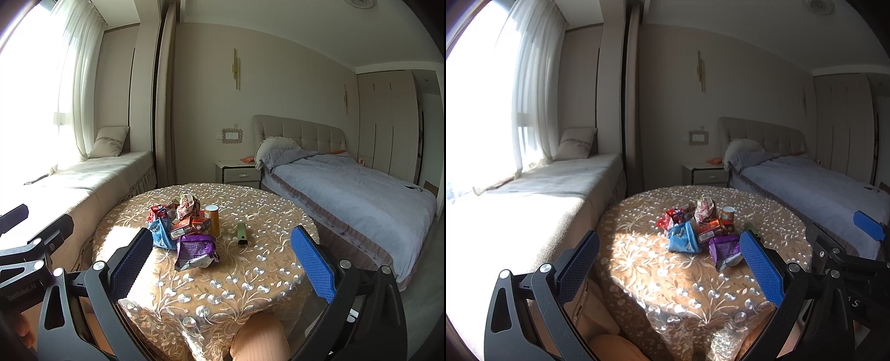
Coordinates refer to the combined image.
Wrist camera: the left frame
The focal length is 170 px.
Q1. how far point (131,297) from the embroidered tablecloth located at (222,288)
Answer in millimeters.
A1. 182 millimeters

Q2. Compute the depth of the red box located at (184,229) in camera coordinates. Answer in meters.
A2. 0.371 meters

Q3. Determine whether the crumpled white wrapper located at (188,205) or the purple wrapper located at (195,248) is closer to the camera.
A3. the purple wrapper

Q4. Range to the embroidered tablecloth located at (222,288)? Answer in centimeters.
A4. 28.5 centimeters

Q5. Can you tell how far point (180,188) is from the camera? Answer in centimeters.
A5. 84.3 centimeters

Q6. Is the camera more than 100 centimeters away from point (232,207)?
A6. no

